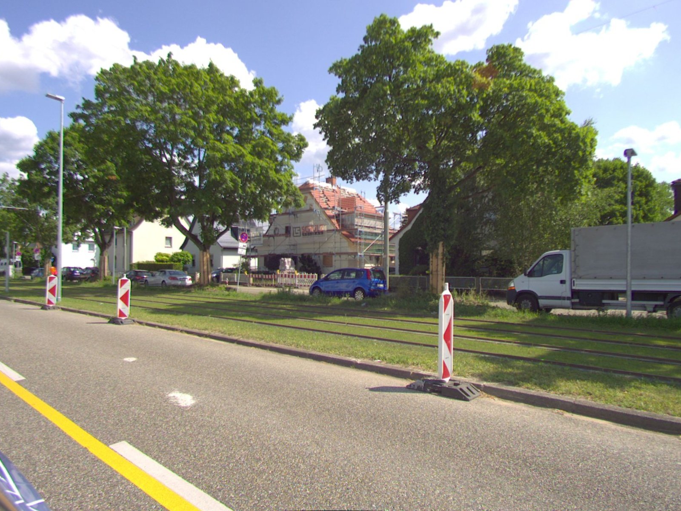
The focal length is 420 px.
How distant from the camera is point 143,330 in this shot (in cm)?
1004

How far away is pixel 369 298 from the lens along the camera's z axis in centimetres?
1877

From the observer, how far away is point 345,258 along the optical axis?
123 feet

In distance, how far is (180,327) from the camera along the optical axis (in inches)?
407

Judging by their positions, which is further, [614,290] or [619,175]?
[619,175]

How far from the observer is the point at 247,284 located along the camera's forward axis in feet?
121

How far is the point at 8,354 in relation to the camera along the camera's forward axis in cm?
694

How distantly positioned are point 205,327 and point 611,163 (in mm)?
40983

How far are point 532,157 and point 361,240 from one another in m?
22.8

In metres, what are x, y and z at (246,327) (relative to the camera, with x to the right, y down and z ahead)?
(-2.39, 1.76, 10.71)

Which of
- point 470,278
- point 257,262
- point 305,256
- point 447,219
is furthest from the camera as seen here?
point 257,262

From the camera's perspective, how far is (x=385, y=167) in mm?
20271

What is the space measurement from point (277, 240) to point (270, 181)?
18161mm

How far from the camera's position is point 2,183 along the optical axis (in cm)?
4640

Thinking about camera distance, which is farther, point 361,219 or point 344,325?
point 361,219

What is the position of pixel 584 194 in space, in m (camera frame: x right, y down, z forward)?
(8.21, -1.99, 14.33)

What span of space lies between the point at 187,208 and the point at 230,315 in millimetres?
12776

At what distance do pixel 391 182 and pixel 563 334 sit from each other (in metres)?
12.8

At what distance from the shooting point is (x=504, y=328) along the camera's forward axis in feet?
35.4

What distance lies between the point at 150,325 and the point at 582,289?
490 inches

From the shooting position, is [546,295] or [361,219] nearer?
[546,295]

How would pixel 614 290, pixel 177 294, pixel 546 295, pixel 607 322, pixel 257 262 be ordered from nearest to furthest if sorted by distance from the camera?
pixel 607 322 < pixel 614 290 < pixel 546 295 < pixel 177 294 < pixel 257 262

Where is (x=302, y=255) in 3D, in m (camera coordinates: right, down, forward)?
(-3.49, 0.03, 38.92)
